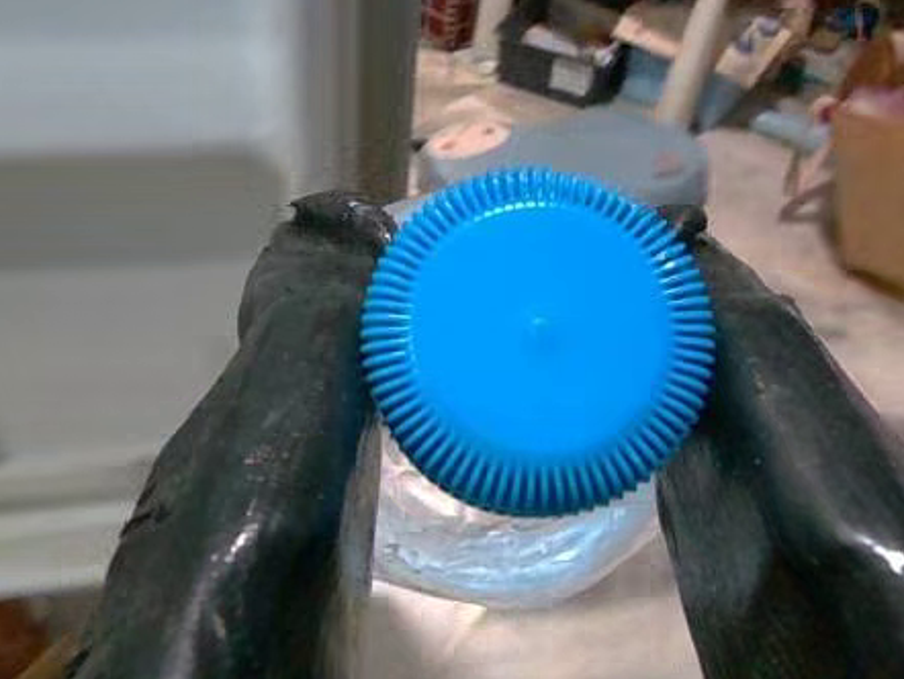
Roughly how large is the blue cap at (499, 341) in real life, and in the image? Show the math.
Real size: about 3.0 cm
Edge pixels: (363, 341), (712, 341)
Size in pixels = 712 - 363 = 349 px
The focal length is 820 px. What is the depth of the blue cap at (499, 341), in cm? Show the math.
Distance = focal length * real size / size in pixels = 820 * 3.0 / 349 = 7.0 cm
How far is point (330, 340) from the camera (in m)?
0.070
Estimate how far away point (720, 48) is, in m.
1.380
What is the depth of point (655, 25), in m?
1.423
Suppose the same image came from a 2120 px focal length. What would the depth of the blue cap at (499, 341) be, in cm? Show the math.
Distance = focal length * real size / size in pixels = 2120 * 3.0 / 349 = 18.2 cm
